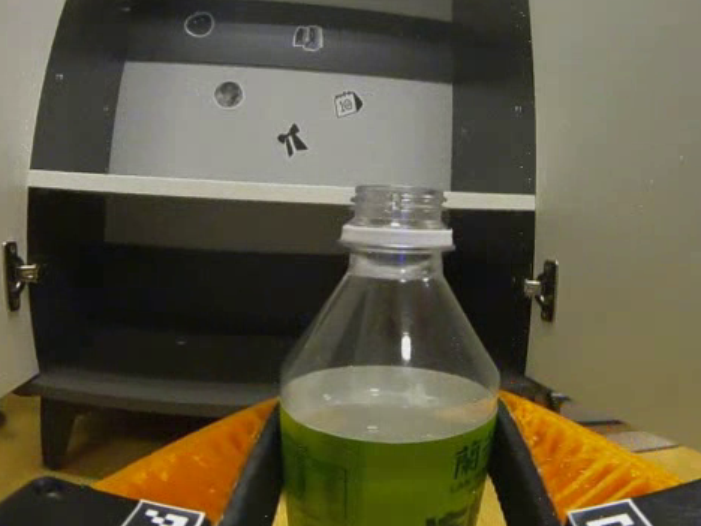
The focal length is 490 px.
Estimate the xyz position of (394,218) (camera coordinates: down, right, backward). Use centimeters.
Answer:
(-1.3, 1.2, -12.5)

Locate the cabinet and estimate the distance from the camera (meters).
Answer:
(316, 92), 0.625 meters

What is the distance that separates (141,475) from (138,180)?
29.1 centimetres

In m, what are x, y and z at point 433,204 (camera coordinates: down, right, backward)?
(-0.018, 0.022, -0.126)

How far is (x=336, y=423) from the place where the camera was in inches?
4.45

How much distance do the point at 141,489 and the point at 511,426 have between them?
0.327ft

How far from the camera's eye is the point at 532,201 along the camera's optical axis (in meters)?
0.41

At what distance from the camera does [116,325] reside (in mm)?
546

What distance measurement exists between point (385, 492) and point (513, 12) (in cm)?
53.1

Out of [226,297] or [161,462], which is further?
[226,297]

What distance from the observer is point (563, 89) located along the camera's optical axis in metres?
0.36

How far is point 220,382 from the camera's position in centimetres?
42.2

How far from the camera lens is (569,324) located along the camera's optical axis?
0.37 meters

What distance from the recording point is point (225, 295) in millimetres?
615

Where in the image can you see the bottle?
(388, 481)

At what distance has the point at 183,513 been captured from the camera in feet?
0.27

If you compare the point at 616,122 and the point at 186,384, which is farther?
the point at 186,384

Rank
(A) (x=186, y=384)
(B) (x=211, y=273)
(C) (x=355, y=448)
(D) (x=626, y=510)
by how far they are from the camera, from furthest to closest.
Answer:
(B) (x=211, y=273)
(A) (x=186, y=384)
(C) (x=355, y=448)
(D) (x=626, y=510)

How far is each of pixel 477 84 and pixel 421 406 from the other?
55.7 cm
